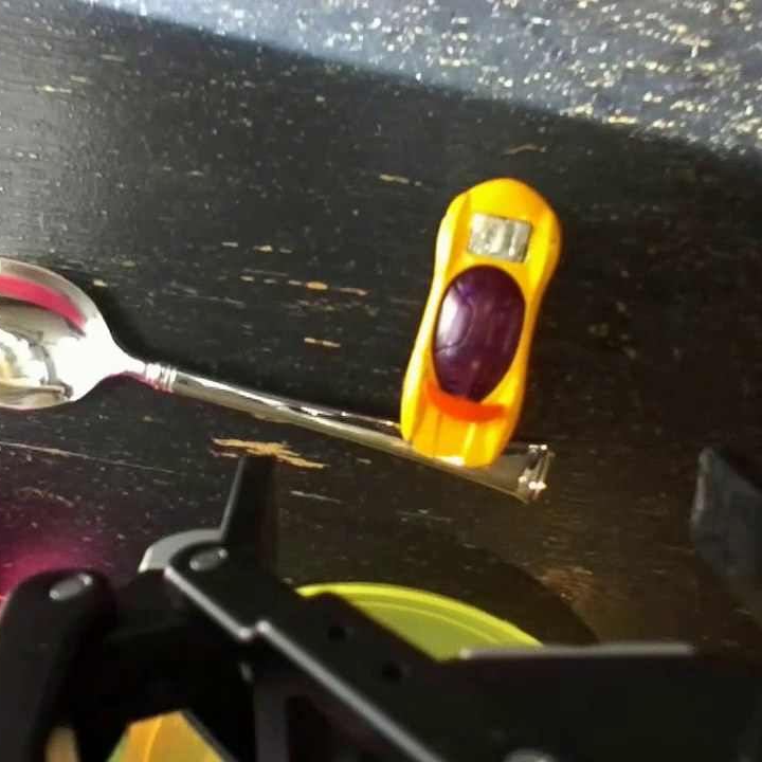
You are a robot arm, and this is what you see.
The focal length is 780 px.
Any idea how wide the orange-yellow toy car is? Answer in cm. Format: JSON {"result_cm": 2.8}
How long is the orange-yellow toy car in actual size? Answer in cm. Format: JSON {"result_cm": 7.4}
